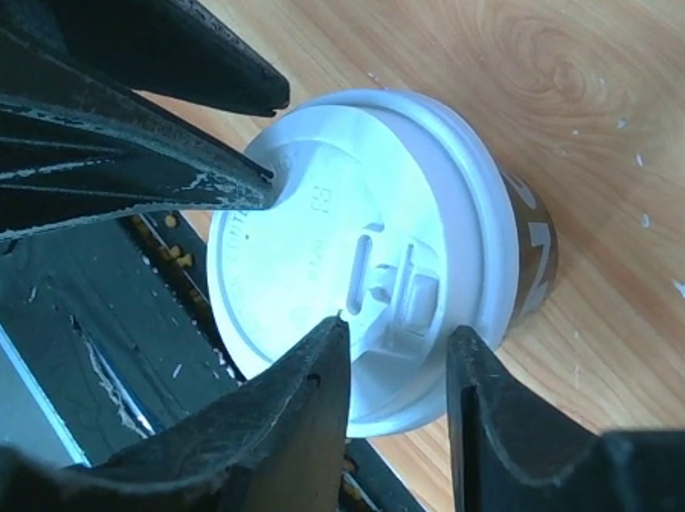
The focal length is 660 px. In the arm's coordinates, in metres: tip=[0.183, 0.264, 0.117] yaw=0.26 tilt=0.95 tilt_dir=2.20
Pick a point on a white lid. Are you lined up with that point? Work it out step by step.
White lid: pixel (379, 244)
Spot straight below the gripper: (397, 334)
Error right in the picture ≈ -0.004 m
Error up in the picture ≈ 0.021 m
Picture right, in the arm's axes = (cos(yaw), sin(yaw)) = (cos(0.26), sin(0.26)) = (0.966, 0.257)
Picture up, in the arm's axes = (-sin(yaw), cos(yaw)) = (-0.257, 0.966)
Move = error right * picture right + error up * picture up = -0.004 * (0.966, 0.257) + 0.021 * (-0.257, 0.966) = (-0.009, 0.019) m
Goal = tip + move = (0.183, 0.264) + (-0.009, 0.019) = (0.174, 0.283) m
Distance to move = sqrt((-0.009)^2 + 0.019^2) = 0.021 m
Lined up (within 0.02 m)? 0.021 >= 0.02, so no
